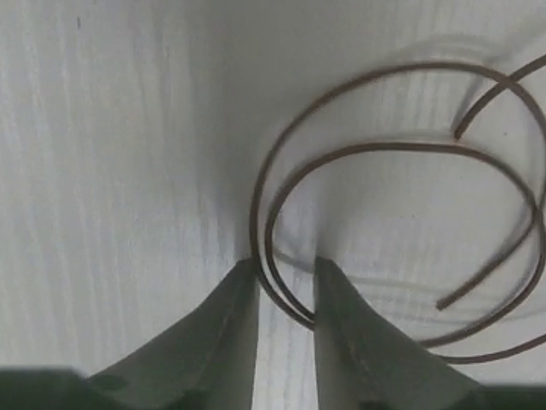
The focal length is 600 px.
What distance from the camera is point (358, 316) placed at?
0.341ft

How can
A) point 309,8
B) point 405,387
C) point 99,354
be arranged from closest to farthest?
point 405,387, point 309,8, point 99,354

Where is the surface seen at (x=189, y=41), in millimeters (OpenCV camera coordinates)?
(-16, -32, 116)

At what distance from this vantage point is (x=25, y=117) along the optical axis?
12.7 centimetres

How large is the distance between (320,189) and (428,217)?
0.087 feet

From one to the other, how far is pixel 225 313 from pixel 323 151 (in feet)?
0.142

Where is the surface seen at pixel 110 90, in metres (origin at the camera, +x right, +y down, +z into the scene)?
(-0.033, -0.024, 0.123)

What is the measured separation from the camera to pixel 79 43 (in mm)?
117

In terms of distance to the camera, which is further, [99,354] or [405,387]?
[99,354]

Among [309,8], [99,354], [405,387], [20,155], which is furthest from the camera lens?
[99,354]

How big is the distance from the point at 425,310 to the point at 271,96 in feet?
0.238

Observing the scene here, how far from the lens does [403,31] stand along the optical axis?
113 millimetres

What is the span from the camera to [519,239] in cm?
14.1

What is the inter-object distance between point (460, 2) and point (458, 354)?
0.323ft

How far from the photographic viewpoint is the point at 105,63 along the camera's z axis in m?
0.119

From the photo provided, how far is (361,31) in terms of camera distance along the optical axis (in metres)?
0.114

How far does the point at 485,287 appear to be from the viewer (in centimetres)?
15.0

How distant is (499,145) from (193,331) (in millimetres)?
76

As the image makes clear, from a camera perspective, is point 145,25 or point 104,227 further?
point 104,227

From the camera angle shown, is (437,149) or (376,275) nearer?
(437,149)

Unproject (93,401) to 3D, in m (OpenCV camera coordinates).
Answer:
(-0.012, 0.013, 0.038)

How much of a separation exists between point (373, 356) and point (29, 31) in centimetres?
8.9

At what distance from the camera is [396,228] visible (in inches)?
5.51
